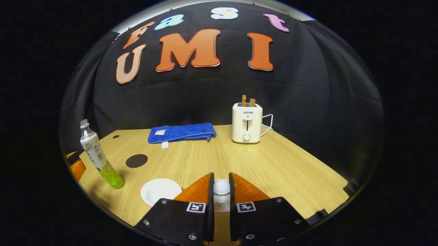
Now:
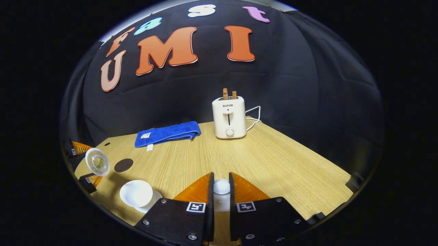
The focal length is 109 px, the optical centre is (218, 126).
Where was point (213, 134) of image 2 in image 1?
[229, 137]
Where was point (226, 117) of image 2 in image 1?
[244, 123]
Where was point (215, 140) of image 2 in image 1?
[230, 143]
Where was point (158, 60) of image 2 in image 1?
[180, 59]
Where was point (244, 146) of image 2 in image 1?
[258, 150]
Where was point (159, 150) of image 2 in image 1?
[176, 149]
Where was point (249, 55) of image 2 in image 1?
[268, 64]
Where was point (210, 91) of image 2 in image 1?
[228, 95]
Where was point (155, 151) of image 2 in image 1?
[171, 149]
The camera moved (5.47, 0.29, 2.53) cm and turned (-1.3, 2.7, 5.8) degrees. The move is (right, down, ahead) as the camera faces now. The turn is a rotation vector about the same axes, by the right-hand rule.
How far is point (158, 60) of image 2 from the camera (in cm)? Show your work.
In image 1: (180, 59)
Lens distortion: too large to triangulate
Estimated depth ≈ 43.4 cm
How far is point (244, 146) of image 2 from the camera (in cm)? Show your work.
In image 1: (258, 150)
Lens distortion: too large to triangulate
Estimated depth ≈ 37.3 cm
